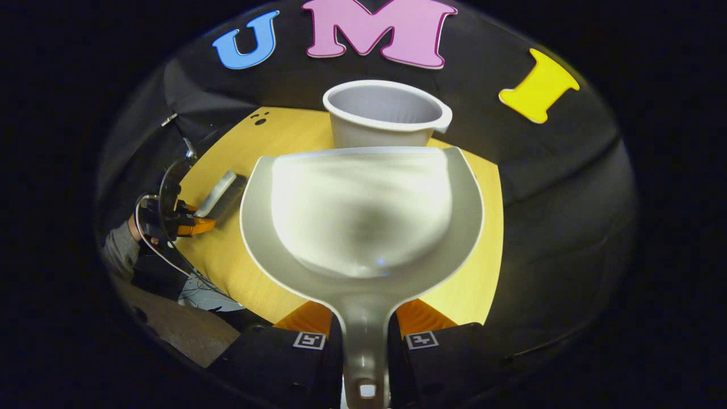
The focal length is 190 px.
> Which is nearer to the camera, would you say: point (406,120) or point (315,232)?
Point (315,232)
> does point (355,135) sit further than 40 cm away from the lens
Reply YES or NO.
NO
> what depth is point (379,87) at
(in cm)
33.1 cm
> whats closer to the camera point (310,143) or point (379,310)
Point (379,310)
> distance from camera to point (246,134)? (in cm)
59.9 cm
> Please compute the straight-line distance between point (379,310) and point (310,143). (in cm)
59.9 cm
